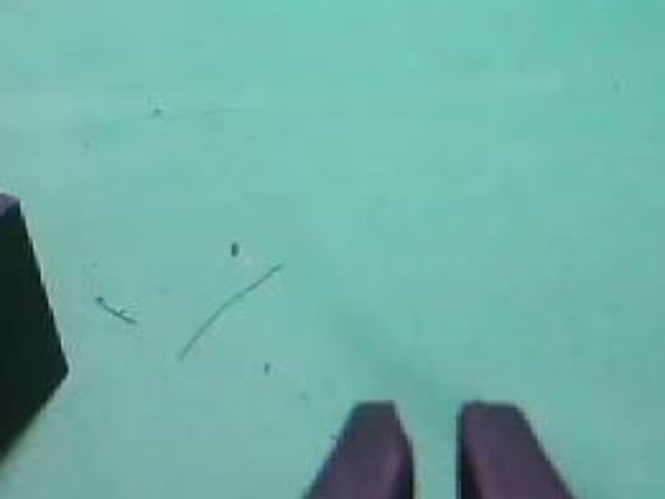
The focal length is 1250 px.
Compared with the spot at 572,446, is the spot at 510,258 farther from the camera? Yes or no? yes
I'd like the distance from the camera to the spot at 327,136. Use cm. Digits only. 37.4
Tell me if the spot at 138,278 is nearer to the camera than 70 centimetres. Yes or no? yes
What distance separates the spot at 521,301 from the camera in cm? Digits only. 32.0
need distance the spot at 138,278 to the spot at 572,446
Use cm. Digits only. 12.0
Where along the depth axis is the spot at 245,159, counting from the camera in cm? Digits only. 36.7
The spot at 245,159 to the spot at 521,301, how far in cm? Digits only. 9.6
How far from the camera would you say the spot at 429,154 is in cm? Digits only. 36.6
